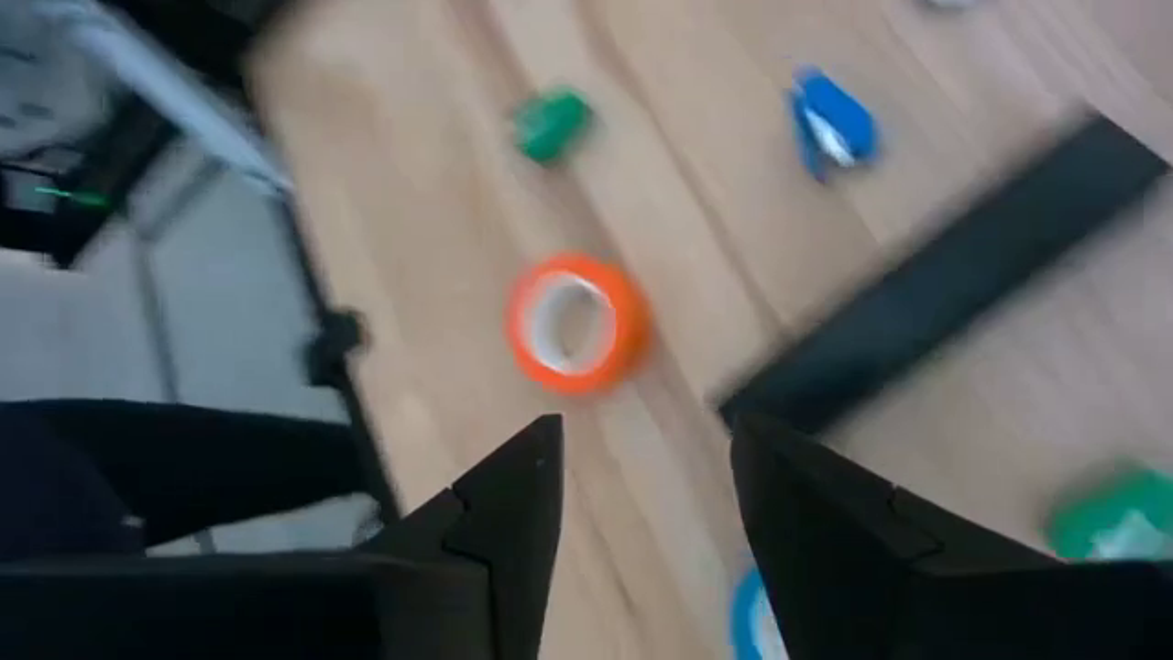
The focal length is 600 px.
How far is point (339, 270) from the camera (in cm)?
36.7
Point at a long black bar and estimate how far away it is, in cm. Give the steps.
Location: (1060, 200)
Opposite edges: (916, 251), (969, 324)
Apparent size = √((969 - 916)² + (324 - 251)²) = 90 px
Physical size ≈ 2.6 cm
Depth = focal length · physical size / apparent size = 600 · 2.6 / 90 = 17.3 cm
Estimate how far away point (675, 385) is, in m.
0.261
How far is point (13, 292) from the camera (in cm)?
252.4
